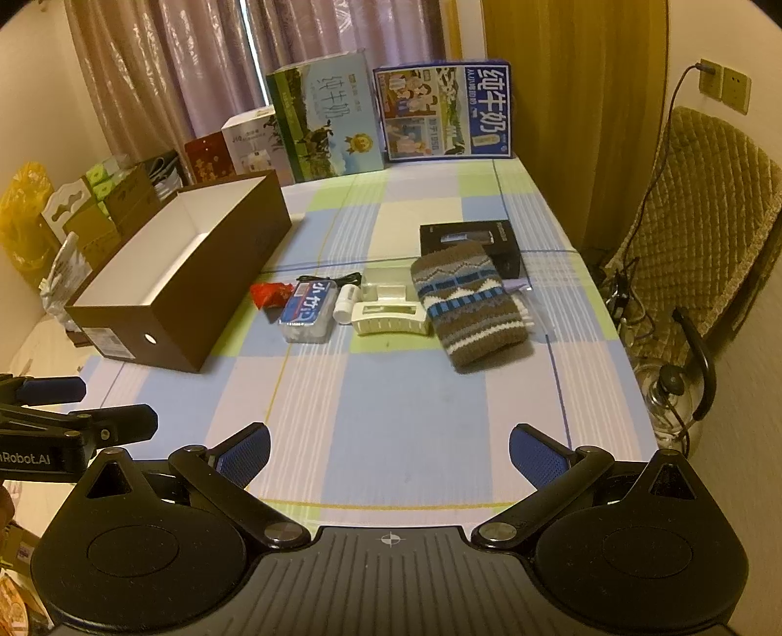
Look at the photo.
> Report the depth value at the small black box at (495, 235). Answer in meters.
That's 0.449 m.
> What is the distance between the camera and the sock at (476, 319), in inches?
About 14.2 in.
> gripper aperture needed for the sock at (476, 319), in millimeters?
About 87 mm, judging by the image.
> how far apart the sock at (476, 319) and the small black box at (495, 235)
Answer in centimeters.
approx 15.4 cm
